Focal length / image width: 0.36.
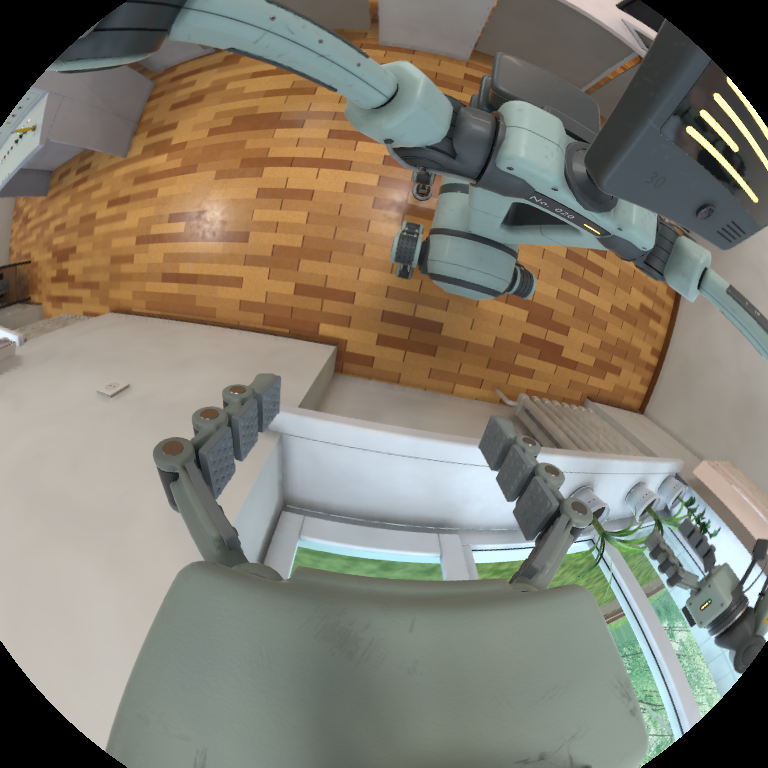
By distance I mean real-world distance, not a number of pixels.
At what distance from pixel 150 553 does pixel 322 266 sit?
1.271 meters

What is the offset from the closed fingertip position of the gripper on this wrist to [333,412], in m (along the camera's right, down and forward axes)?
(-0.195, 0.093, 0.906)

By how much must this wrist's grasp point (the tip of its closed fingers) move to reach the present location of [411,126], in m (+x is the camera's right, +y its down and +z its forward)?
(0.026, -0.265, 0.037)

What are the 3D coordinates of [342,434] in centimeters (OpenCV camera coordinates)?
(-9.0, 10.9, 59.1)

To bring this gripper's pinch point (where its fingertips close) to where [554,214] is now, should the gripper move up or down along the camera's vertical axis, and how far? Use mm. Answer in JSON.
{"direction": "up", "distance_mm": 264}

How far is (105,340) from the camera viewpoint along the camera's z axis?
0.799 m

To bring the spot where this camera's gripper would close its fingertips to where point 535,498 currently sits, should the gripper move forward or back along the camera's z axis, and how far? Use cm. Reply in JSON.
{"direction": "back", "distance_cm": 5.5}

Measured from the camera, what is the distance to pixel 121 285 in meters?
1.185

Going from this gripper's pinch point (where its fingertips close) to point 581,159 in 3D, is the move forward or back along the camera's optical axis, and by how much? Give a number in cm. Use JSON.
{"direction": "forward", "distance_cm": 5.3}

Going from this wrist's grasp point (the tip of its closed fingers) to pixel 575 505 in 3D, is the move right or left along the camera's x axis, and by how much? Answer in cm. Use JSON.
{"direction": "right", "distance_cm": 7.1}

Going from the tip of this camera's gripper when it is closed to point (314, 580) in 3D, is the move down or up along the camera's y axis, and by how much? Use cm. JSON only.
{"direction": "down", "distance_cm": 1.8}

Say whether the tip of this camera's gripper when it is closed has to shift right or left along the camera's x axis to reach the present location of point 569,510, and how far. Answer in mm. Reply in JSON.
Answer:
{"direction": "right", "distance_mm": 67}

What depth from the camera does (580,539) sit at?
705mm

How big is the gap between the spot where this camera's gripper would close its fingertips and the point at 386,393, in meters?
1.179

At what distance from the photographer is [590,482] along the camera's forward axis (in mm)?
673

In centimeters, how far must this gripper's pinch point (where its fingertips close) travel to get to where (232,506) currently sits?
37.7

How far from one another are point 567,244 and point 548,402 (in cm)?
107.2

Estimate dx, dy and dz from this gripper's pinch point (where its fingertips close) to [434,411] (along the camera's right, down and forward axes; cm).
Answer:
(22.9, 10.9, 109.8)

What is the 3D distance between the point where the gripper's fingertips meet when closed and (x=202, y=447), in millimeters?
95

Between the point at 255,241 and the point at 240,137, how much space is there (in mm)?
659
